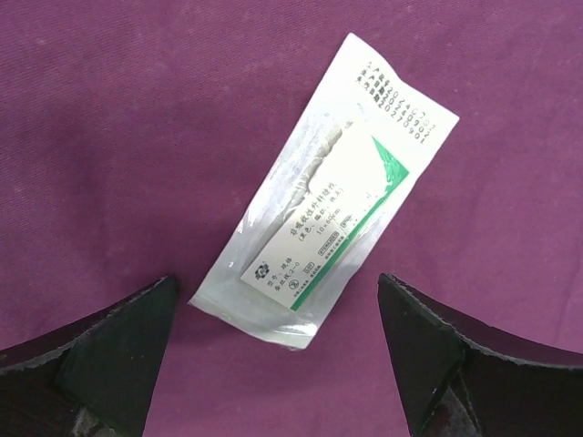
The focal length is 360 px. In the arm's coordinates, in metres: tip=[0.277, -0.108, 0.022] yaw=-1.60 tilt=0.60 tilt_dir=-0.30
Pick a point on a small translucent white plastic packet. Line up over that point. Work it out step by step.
Small translucent white plastic packet: pixel (367, 136)
Spot straight below the gripper: (276, 275)
Error right in the picture ~ 0.038 m
Error up in the picture ~ 0.058 m
Picture right, in the arm's axes = (cos(yaw), sin(yaw)) = (cos(-1.60), sin(-1.60)) = (-0.029, -1.000)
Picture up, in the arm's axes = (-sin(yaw), cos(yaw)) = (1.000, -0.029)
Move = error right * picture right + error up * picture up = 0.038 * (-0.029, -1.000) + 0.058 * (1.000, -0.029) = (0.057, -0.040) m
New position = tip + move = (0.277, -0.108) + (0.057, -0.040) = (0.334, -0.148) m
Length of the move = sqrt(0.057**2 + (-0.040)**2) = 0.070 m
Lined up already (within 0.02 m)? 0.070 >= 0.02, so no
